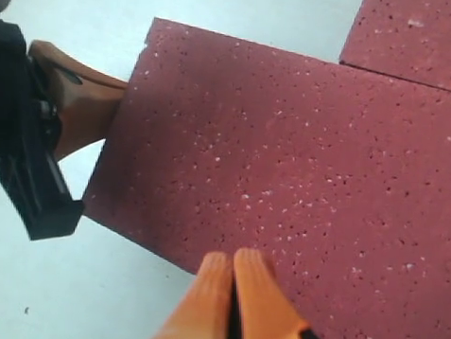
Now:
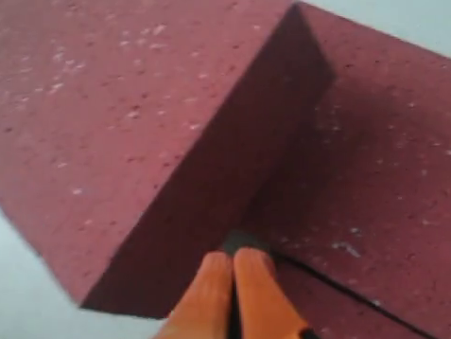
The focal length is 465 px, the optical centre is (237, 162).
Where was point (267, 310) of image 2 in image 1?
on the gripper
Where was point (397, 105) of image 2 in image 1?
out of view
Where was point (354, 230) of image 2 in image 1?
out of view
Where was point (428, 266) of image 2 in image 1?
out of view
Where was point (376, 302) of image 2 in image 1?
out of view
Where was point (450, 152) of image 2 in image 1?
out of view
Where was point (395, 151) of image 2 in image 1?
out of view
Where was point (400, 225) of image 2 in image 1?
out of view
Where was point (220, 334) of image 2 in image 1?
on the gripper
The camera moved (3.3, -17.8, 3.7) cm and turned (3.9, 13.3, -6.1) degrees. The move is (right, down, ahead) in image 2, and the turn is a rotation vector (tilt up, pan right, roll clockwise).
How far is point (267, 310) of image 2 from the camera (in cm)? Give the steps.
Same point in image 1: it moves with the camera, so can't triangulate
Depth by eye ≈ 8.7 cm
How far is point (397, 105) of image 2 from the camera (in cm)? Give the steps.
Same point in image 1: out of view, so can't triangulate
Depth by eye ≈ 22.0 cm
